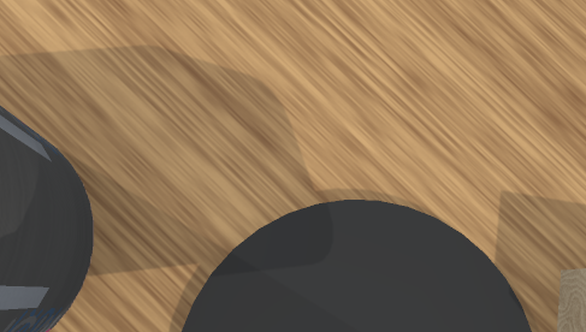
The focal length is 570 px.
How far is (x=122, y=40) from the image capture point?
169 millimetres

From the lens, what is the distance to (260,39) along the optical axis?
0.172m

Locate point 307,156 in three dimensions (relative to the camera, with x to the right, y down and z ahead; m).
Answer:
(0.004, -0.002, 0.165)

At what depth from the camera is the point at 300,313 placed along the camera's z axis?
0.152 m

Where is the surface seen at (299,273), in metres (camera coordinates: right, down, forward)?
(0.002, 0.029, 0.154)

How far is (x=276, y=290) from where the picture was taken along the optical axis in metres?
0.152

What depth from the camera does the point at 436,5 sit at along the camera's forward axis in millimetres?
179

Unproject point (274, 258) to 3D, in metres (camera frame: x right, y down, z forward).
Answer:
(-0.005, 0.025, 0.154)

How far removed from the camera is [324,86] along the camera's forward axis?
171 millimetres

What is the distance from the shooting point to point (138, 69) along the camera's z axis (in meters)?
0.168

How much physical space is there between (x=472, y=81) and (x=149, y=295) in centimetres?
11.3

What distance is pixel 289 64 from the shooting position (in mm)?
171

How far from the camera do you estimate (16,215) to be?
0.102 metres
